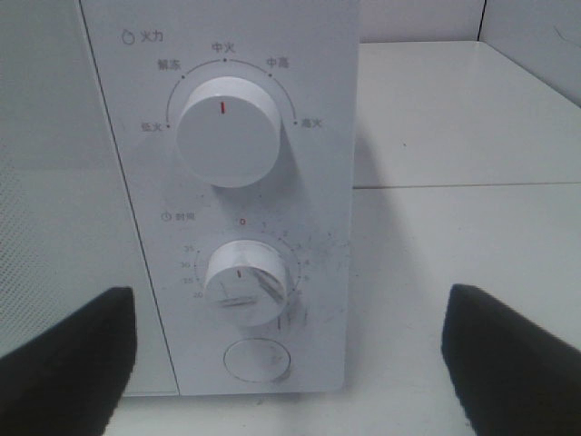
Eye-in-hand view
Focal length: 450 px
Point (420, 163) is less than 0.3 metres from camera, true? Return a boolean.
false
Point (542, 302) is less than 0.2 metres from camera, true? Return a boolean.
false
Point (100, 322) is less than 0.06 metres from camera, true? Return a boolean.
false
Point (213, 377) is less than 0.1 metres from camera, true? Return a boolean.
false
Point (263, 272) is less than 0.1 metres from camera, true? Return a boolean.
false
